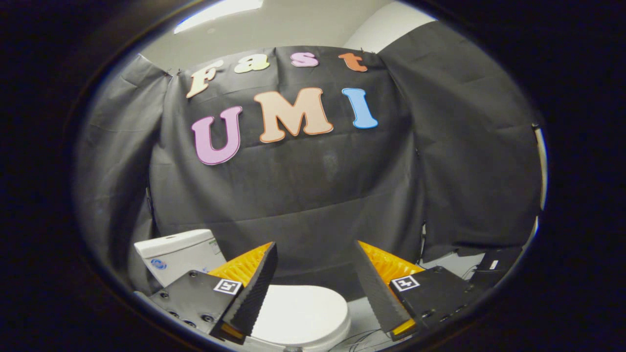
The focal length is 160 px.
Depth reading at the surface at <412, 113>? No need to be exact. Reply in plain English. Somewhere near 0.80 m.
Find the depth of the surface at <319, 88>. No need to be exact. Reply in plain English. I'd estimate 0.69 m.
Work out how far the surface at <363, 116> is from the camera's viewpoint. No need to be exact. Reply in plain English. Roughly 0.73 m from the viewpoint.
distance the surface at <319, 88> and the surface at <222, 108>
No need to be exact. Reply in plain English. 0.50 m
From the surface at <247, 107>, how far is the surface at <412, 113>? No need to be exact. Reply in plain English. About 0.96 m, straight-line.
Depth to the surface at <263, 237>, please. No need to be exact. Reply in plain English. Somewhere near 0.63 m.
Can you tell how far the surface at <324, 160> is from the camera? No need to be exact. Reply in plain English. About 0.69 m from the camera.
